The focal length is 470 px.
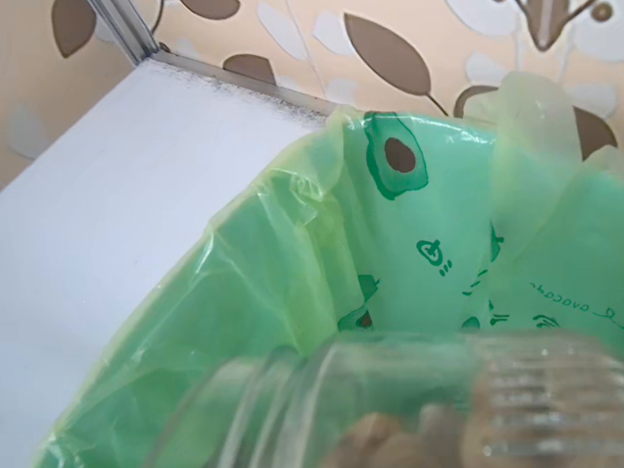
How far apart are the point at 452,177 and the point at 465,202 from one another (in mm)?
15

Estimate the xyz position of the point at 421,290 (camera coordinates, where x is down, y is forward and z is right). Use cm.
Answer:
(3.2, 28.2, 6.8)

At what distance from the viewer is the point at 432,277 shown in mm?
272

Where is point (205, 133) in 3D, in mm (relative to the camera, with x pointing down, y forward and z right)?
(-122, 646, -127)

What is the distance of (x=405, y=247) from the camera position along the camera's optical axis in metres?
0.267

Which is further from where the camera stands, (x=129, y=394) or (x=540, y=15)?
(x=540, y=15)

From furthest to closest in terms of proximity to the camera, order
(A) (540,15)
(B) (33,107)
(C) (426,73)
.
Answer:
1. (B) (33,107)
2. (C) (426,73)
3. (A) (540,15)

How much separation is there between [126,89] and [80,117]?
0.254ft

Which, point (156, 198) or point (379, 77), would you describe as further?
point (156, 198)

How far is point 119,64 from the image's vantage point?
773mm

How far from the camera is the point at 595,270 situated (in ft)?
0.636

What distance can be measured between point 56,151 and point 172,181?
0.180 metres

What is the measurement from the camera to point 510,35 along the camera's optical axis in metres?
0.390

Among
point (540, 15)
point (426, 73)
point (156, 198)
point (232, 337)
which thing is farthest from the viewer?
point (156, 198)

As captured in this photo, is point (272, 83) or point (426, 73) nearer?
point (426, 73)

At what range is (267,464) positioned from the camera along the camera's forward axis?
0.069 meters

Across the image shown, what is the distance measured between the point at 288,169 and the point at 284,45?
0.422m

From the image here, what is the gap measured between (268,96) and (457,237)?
46.9 centimetres

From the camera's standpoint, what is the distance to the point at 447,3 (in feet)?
1.327

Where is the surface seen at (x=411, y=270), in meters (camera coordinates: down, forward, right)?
(0.020, 0.275, 0.061)

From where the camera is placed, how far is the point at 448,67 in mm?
458

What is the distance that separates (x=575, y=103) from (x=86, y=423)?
1.395 ft

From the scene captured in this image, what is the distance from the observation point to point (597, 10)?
325 millimetres
